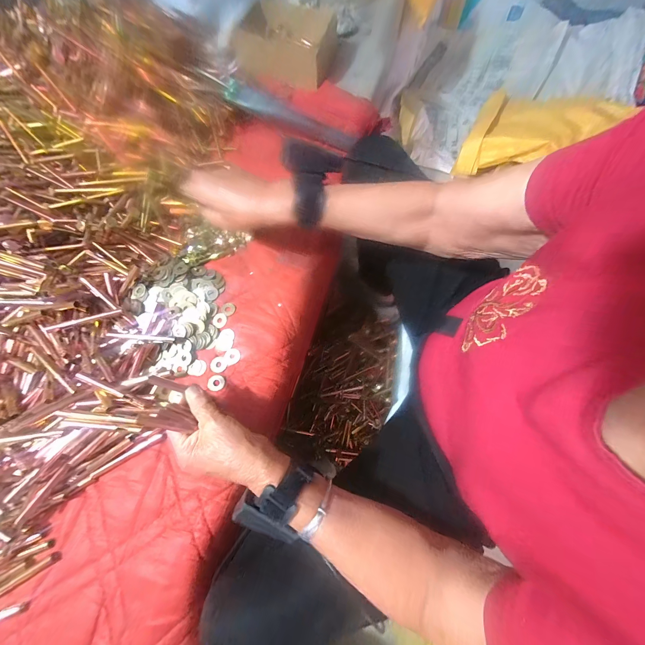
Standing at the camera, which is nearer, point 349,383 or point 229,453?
point 229,453

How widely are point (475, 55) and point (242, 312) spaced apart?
4.882ft

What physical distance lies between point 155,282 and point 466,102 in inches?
54.62

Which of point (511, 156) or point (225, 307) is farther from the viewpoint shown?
point (511, 156)

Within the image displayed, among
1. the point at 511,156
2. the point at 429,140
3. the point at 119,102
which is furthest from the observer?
the point at 429,140

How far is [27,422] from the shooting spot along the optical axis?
1.043 feet

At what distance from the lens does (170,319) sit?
1.294ft

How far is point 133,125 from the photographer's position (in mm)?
471

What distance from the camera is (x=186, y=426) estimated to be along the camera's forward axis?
28.4cm

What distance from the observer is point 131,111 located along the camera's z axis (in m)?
0.468

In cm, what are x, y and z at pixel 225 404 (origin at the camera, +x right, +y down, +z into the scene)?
(-12.9, 11.0, 36.4)

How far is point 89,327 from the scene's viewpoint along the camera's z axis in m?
0.375

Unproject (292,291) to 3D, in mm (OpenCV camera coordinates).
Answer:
(-46, -48, 423)

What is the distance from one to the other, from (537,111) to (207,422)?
1.388 metres

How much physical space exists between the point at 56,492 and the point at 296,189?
0.454 meters

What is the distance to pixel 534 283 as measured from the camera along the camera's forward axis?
24.9 cm

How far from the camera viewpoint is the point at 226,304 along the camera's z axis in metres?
0.414

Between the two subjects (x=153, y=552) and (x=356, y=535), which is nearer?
(x=356, y=535)

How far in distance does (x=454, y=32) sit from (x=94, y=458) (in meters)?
1.677

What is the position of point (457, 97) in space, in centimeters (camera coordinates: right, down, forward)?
(55.5, -92.7, 112.6)

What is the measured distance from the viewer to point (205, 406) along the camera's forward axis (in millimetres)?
292

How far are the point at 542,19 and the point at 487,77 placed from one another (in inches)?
8.89

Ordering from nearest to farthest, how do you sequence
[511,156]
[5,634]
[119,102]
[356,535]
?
[356,535], [5,634], [119,102], [511,156]
